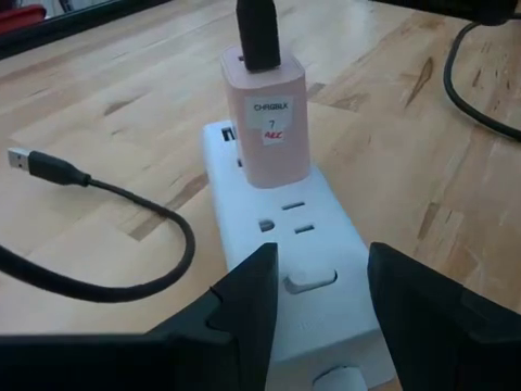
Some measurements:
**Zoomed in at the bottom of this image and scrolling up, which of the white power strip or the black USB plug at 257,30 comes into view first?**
The white power strip.

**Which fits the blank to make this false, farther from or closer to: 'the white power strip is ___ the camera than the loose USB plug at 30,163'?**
Farther from.

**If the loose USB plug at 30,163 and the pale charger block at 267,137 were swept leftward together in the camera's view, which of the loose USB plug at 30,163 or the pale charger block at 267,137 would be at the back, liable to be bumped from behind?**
The pale charger block.

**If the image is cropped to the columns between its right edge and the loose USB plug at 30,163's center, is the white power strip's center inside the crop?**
Yes.

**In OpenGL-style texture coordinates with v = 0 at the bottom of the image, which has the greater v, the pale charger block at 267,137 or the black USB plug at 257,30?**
The black USB plug.

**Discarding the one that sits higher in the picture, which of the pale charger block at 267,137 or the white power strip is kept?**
The white power strip.

